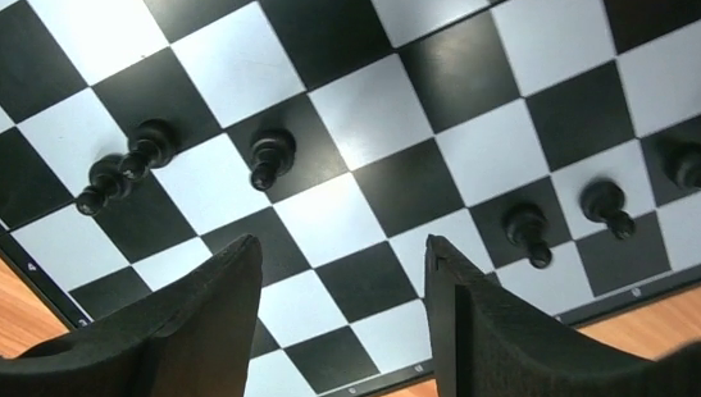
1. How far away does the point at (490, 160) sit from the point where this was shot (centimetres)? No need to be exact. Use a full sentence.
The point at (490, 160) has a depth from the camera of 19cm.
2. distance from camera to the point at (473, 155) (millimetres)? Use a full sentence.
The distance between the lens and the point at (473, 155) is 190mm.
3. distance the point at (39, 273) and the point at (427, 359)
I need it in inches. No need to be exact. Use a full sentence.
The vector from the point at (39, 273) to the point at (427, 359) has a length of 6in.
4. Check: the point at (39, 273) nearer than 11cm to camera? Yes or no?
No.
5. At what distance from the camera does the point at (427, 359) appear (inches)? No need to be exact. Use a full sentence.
The camera is separated from the point at (427, 359) by 9in.
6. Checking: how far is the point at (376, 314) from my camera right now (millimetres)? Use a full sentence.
From where the picture was taken, the point at (376, 314) is about 226mm away.
